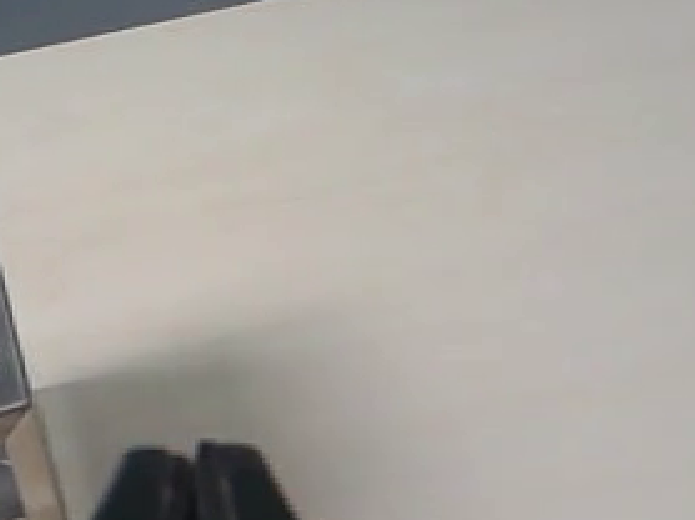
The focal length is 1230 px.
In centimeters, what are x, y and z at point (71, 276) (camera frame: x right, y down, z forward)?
(-10.9, 0.7, 48.1)

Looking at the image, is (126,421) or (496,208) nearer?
(126,421)

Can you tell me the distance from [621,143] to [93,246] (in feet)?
0.73

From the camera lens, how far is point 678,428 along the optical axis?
0.39m

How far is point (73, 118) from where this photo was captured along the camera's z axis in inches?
23.30

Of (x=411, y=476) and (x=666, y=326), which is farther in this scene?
(x=666, y=326)

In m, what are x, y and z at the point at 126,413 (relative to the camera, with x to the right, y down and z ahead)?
(-0.075, 0.052, 0.414)

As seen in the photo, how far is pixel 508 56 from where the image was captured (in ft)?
1.98

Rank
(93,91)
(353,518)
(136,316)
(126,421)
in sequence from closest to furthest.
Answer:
1. (353,518)
2. (126,421)
3. (136,316)
4. (93,91)

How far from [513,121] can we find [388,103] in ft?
0.19

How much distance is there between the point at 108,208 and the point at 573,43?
0.791 feet

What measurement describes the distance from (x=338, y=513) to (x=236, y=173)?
20.4 centimetres

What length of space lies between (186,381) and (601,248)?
16.1 centimetres

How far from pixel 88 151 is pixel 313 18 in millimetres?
161

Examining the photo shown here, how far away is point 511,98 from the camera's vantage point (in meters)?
0.57

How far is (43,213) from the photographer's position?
0.52 m

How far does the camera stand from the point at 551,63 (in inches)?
23.29

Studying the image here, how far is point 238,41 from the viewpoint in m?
0.65

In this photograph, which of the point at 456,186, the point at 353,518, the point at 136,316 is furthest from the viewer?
the point at 456,186

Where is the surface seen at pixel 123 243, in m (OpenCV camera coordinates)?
(-0.091, -0.006, 0.498)

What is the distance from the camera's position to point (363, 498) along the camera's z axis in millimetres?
377

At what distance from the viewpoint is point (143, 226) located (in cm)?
50.7

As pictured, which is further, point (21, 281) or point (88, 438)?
point (21, 281)
